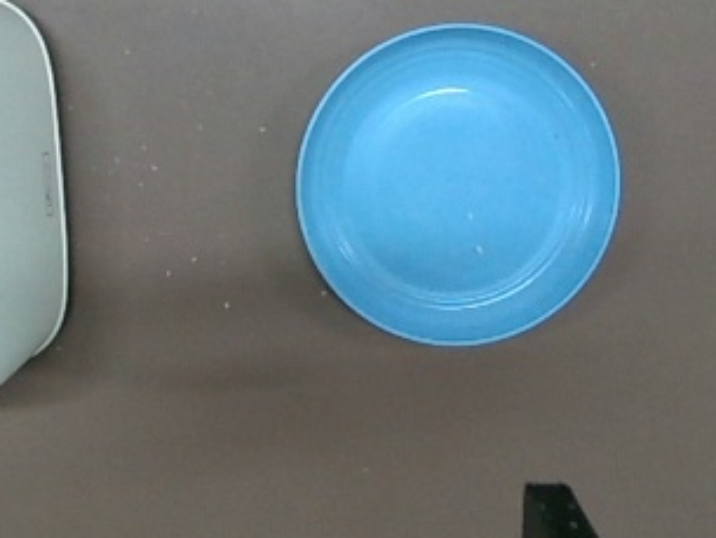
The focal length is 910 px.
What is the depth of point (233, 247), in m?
0.584
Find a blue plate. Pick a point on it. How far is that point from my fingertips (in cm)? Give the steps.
Where the fingertips would meet: pixel (258, 502), depth ≈ 16.4 cm
Blue plate: pixel (456, 165), depth ≈ 57.3 cm
Ahead = object depth − fingertip depth = 57.3 − 16.4 = 40.9 cm
Right of the fingertips ≈ 9.9 cm
Down from the fingertips ≈ -5.7 cm
Straight-line distance = √(ahead² + right² + down²) = √(40.9² + 9.9² + (-5.7)²) = 42.5 cm
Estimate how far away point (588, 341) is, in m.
0.591
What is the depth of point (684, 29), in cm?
57.3
